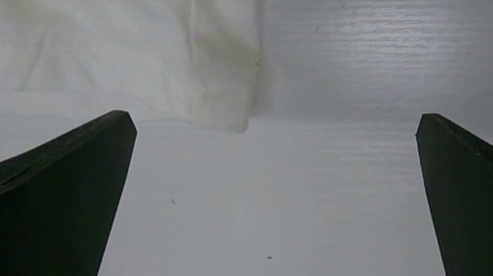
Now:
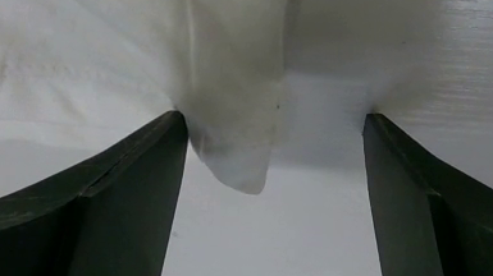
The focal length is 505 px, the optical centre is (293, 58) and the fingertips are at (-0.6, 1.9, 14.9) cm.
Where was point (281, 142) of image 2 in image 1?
[259, 93]
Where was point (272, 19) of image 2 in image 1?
out of view
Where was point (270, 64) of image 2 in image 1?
[248, 31]
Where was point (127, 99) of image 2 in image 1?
[136, 67]
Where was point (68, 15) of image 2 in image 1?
out of view
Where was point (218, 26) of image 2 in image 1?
out of view
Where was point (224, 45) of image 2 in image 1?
[215, 15]
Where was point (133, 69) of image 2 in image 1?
[143, 40]
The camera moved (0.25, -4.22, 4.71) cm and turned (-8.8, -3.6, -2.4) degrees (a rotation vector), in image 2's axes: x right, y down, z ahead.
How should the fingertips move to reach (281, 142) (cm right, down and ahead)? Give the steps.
In image 1: (259, 93)
Lens distortion: small
Without the rotation = (259, 93) rotated by (8.8, 3.6, 2.4) degrees = (291, 14)
Disparity in y = 14 - 142 = -128 px
Pixels from centre = 14 - 58 = -44 px
Depth = (focal length × move down - pixels from centre × move ahead) / disparity = (505 × (-4.22) - (-44) × 4.71) / (-128) = (-2131.1 - (-207.24)) / (-128) = -1923.86 / (-128) = 15.0 cm
Right of the camera = (x - centre x) × depth / focal length = (281 - 293) × 15.0 / 505 = -0.4 cm
Down from the camera = (y - centre y) × depth / focal length = (142 - 58) × 15.0 / 505 = 2.5 cm
Offset = (right, down, depth) - fingertips = (-0.4, 2.5, 15.0) - (-0.6, 1.9, 14.9) = (0.2, 0.6, 0.1) cm
Would the fingertips close on that exact spot? yes
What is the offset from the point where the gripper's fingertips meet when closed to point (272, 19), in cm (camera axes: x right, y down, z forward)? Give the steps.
In image 1: out of view, so can't triangulate
Estimated depth ≈ 13.1 cm
Right of the camera = (x - centre x) × depth / focal length = (272 - 293) × 13.1 / 505 = -0.5 cm
Down from the camera = (y - centre y) × depth / focal length = (19 - 58) × 13.1 / 505 = -1.0 cm
Offset = (right, down, depth) - fingertips = (-0.5, -1.0, 13.1) - (-0.6, 1.9, 14.9) = (0.1, -2.9, -1.8) cm
Would the fingertips close on that exact spot? no
